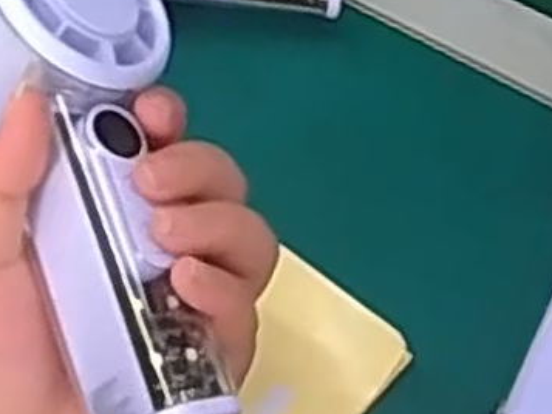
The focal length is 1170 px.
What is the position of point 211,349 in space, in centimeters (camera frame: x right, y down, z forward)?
(-1.8, 3.9, 31.7)

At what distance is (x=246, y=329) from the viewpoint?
32.9cm

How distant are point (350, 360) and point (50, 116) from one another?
6.10 inches

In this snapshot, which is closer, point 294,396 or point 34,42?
point 34,42

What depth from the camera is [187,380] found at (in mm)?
311

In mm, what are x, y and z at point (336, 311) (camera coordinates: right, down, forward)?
(22, 39, 431)

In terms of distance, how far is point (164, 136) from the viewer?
332 millimetres

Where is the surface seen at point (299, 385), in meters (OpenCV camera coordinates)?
(0.008, 0.065, 0.426)

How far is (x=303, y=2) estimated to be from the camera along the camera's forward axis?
50.1 centimetres

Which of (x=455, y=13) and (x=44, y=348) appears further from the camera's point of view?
(x=455, y=13)

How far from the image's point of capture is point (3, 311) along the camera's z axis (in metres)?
0.32

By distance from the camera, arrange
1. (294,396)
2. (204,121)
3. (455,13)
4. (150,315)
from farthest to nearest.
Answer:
(204,121) > (455,13) > (294,396) > (150,315)

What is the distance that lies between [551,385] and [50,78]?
0.619ft

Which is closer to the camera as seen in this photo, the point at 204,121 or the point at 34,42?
the point at 34,42

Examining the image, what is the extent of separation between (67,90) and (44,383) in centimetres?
8.1

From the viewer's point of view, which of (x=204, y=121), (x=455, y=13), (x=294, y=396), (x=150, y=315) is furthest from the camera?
(x=204, y=121)

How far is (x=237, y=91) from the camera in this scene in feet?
1.92

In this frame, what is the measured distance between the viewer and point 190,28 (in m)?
0.59

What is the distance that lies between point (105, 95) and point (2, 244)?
50 mm

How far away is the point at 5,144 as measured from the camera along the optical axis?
1.037 feet

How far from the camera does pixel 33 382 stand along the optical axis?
0.33 meters

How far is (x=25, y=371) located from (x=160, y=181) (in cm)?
6.5
